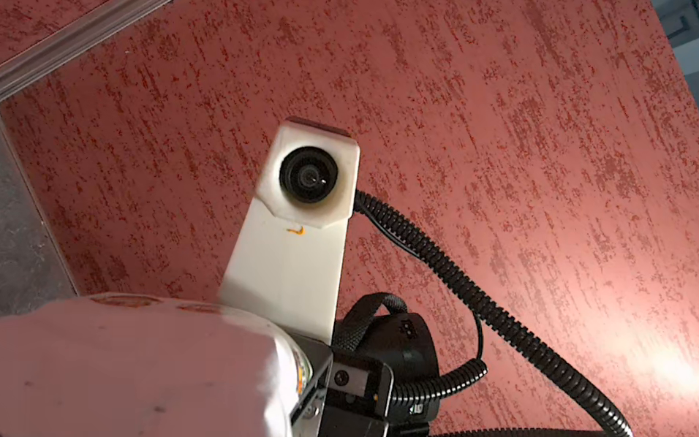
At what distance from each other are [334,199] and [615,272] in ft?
2.39

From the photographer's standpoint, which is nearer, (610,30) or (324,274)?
(324,274)

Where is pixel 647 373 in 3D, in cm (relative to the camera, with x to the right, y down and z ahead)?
(44.0, 21.7, 80.0)

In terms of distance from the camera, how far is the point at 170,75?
2.467 ft

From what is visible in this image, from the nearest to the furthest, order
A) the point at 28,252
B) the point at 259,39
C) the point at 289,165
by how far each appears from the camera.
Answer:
1. the point at 289,165
2. the point at 28,252
3. the point at 259,39

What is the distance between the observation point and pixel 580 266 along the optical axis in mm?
786

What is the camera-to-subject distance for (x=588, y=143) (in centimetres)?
77.1

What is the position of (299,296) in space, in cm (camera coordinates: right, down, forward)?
(-2.1, 2.8, 19.1)

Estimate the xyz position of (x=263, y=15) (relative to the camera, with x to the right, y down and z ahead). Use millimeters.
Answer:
(-136, -294, 748)

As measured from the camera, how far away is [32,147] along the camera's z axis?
756mm

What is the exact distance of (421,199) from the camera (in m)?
0.78

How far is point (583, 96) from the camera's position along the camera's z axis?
0.77 metres

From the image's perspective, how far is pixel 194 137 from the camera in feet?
2.50

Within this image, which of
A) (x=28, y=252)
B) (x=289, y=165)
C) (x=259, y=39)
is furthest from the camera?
(x=259, y=39)

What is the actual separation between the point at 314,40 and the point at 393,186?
24.3 cm

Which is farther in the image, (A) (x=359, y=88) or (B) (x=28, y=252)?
(A) (x=359, y=88)

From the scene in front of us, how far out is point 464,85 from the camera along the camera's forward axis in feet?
2.50

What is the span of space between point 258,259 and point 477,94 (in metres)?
0.65

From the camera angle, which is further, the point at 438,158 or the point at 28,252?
the point at 438,158

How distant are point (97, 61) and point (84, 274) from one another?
328 mm

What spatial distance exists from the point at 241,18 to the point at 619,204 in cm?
62.5

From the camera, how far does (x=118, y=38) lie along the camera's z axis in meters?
0.74

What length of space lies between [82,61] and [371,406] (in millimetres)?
766
